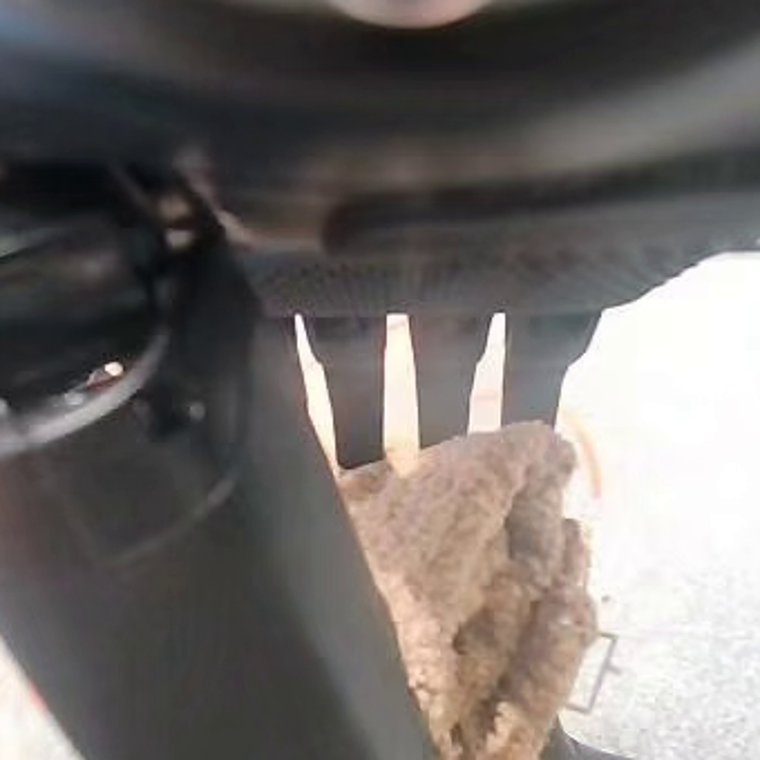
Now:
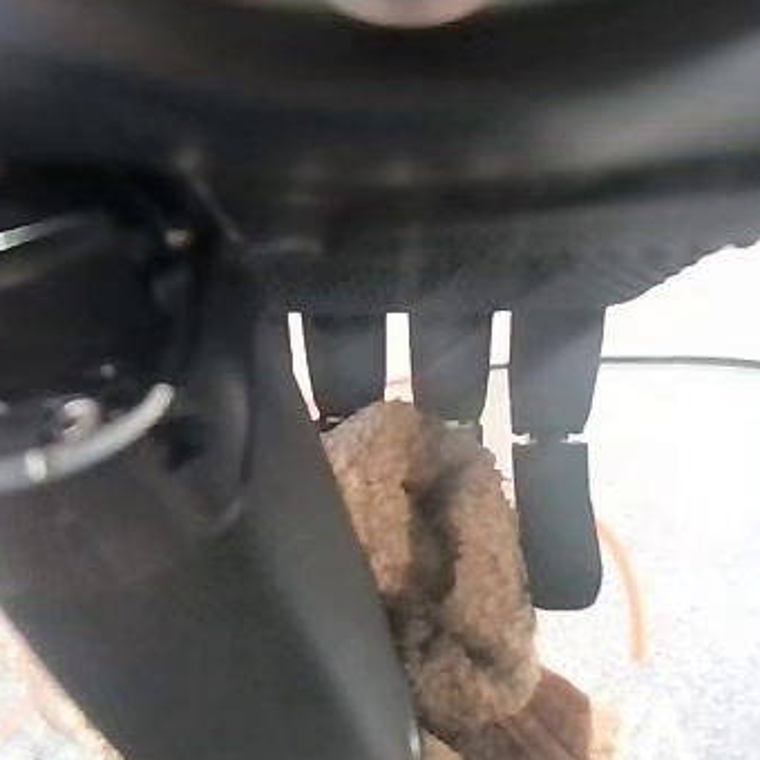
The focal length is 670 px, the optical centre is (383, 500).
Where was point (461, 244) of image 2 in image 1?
on the gripper
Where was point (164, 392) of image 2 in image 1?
moved
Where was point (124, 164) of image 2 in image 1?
on the gripper
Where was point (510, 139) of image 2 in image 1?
on the gripper
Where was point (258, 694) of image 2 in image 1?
on the gripper
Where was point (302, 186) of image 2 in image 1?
on the gripper
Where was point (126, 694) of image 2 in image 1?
on the gripper
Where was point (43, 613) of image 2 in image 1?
on the gripper
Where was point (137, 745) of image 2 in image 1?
on the gripper
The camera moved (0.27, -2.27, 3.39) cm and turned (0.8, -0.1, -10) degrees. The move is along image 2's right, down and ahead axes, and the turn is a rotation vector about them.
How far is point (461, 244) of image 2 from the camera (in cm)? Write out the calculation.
Match in image 1: it moves with the camera, so can't triangulate
Estimated depth ≈ 5.9 cm
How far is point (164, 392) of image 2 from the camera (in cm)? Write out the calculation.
Match in image 1: it moved, so can't triangulate
Estimated depth ≈ 4.9 cm
